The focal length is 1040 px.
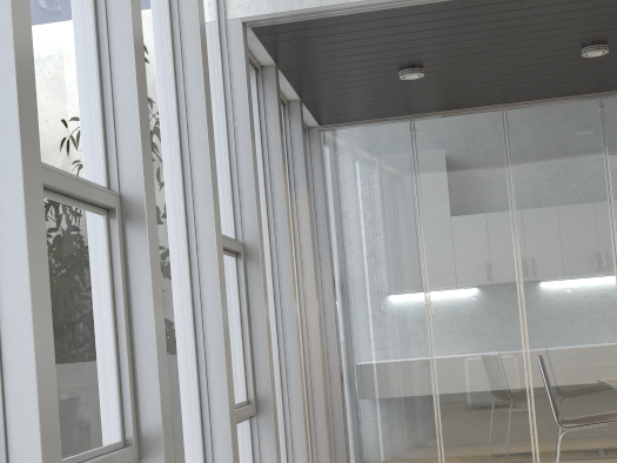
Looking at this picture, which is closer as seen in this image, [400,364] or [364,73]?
[364,73]

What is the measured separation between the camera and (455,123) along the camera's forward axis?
767cm

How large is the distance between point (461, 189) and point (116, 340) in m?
4.85

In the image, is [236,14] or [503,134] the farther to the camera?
[503,134]

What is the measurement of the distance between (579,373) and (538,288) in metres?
0.66

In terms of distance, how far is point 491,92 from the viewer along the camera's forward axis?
7.16 metres

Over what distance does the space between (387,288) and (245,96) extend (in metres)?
2.91

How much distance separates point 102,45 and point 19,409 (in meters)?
1.39

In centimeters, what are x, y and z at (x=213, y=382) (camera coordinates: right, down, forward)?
(-37, 59, 403)

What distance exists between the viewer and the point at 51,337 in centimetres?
234

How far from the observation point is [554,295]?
7465mm

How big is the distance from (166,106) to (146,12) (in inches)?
14.1

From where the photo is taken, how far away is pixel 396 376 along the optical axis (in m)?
7.56

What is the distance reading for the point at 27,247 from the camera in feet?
7.43

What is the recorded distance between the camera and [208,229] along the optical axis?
4.09 meters

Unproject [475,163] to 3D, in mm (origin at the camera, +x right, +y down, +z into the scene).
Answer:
(1204, -485, 7632)

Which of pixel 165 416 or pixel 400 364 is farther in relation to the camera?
pixel 400 364

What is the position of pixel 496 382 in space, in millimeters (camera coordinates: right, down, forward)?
(1345, 1083, 7463)

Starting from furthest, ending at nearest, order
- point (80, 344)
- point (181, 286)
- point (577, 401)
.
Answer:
1. point (577, 401)
2. point (181, 286)
3. point (80, 344)

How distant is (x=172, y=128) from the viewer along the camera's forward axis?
4.04 meters

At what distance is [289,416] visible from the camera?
580 cm

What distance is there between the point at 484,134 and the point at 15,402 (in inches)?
230

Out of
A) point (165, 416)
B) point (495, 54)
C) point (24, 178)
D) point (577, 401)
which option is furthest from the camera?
point (577, 401)
